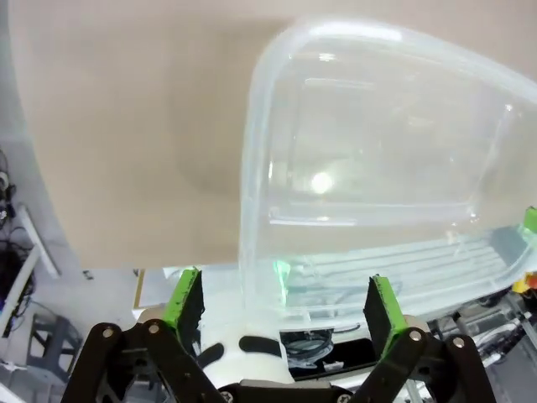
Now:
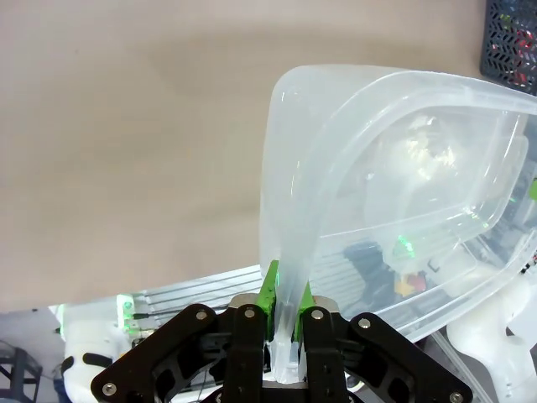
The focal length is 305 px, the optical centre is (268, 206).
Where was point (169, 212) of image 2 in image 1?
[449, 144]
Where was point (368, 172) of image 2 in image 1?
out of view
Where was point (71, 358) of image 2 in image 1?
[219, 345]
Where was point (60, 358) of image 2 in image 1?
hidden
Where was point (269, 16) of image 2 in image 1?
out of view
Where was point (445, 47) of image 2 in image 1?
out of view
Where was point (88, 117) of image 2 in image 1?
out of view
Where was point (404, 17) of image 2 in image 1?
out of view
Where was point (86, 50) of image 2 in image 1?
out of view
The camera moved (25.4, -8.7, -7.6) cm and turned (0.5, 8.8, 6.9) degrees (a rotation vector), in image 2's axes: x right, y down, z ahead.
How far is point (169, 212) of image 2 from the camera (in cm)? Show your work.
Match in image 1: (449, 144)
Lens distortion: too large to triangulate
Depth by eye ≈ 36.5 cm
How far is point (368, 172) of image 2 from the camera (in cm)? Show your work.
Match in image 1: out of view, so can't triangulate
Depth by eye ≈ 21.3 cm
